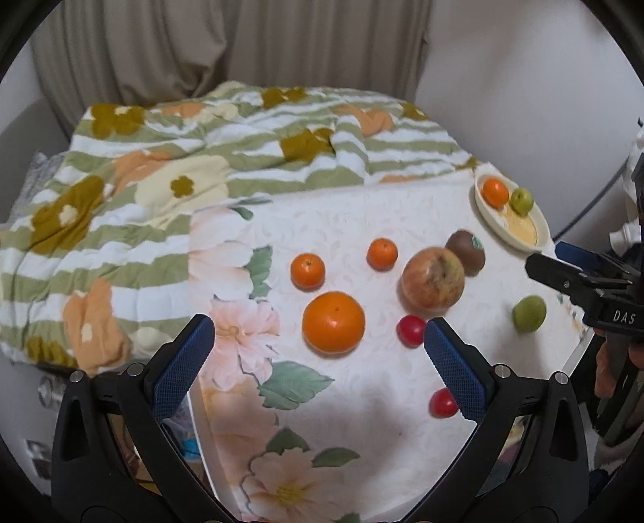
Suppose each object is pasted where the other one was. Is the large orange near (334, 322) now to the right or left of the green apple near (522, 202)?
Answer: right
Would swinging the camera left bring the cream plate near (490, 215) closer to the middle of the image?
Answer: no
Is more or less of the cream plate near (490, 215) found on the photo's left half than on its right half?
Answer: less
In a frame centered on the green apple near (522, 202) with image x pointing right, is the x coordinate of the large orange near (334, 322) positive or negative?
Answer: negative
